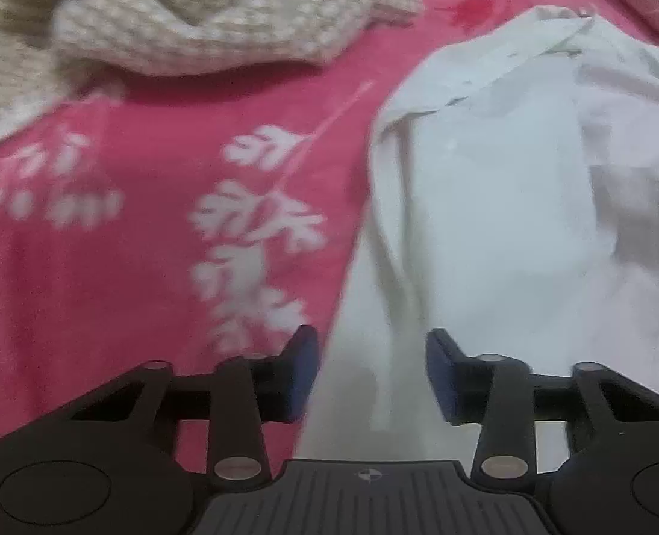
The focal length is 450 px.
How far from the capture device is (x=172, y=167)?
0.785 ft

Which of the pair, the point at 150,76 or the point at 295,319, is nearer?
the point at 295,319

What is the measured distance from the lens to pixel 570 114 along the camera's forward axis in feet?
0.927

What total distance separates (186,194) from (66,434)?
0.183 m

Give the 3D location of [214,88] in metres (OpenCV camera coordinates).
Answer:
(-0.076, -0.114, 0.266)

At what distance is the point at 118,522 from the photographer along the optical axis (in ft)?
0.171

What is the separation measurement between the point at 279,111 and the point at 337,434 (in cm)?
19.1

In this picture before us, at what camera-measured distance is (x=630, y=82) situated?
303 millimetres

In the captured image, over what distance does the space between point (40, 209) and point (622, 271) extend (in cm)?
35.7

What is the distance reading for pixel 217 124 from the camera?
0.256 m

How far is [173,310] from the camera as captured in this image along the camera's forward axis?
0.689ft

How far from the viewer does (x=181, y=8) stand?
21.8cm

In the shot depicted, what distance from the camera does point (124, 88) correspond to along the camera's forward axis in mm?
254

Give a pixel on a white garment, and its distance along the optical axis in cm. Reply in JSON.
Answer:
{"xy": [581, 222], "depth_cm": 24.9}

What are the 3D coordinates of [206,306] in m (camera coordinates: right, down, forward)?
(-0.060, 0.019, 0.213)

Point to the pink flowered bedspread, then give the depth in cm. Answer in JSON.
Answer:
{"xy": [129, 210], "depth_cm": 22.5}

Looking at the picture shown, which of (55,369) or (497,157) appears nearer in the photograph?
(55,369)

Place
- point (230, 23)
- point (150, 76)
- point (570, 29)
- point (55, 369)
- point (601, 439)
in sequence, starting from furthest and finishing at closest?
1. point (570, 29)
2. point (150, 76)
3. point (230, 23)
4. point (55, 369)
5. point (601, 439)

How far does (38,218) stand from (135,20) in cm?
12.4
